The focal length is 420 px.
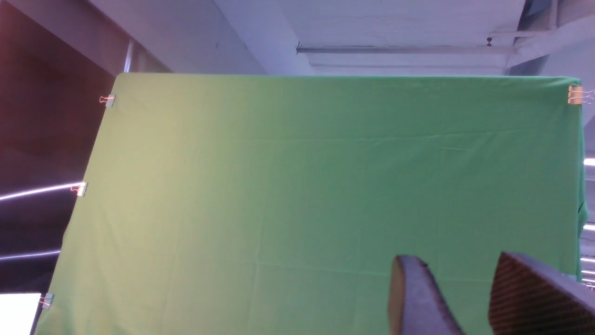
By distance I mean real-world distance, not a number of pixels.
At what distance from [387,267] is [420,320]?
64.4 centimetres

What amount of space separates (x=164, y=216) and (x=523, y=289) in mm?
827

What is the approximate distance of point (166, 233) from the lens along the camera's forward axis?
0.851 m

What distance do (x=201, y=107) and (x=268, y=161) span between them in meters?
0.208

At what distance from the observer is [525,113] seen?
27.62 inches

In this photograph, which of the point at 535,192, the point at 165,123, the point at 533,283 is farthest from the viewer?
the point at 165,123

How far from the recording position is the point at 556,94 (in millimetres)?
695

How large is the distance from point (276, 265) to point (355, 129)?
29.1 centimetres

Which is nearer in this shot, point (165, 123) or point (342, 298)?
point (342, 298)

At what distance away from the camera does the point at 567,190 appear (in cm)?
64.8

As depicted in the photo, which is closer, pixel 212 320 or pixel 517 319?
pixel 517 319

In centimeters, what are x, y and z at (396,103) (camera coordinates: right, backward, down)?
(18.4, -77.8, -12.5)

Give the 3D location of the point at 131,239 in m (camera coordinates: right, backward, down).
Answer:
(-0.341, -0.869, 0.140)

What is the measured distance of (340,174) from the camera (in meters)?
0.775

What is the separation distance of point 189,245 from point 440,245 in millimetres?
467

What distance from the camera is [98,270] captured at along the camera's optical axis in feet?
2.845

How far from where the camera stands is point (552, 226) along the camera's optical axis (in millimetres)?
639

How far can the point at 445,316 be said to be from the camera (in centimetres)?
8.6

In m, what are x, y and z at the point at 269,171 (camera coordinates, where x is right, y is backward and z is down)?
(-0.053, -0.822, 0.000)

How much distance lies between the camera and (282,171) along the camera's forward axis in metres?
0.813

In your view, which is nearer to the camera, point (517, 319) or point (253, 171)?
point (517, 319)

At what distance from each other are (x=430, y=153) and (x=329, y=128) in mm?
192

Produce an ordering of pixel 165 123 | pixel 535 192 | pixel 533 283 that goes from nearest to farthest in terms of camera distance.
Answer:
pixel 533 283 → pixel 535 192 → pixel 165 123
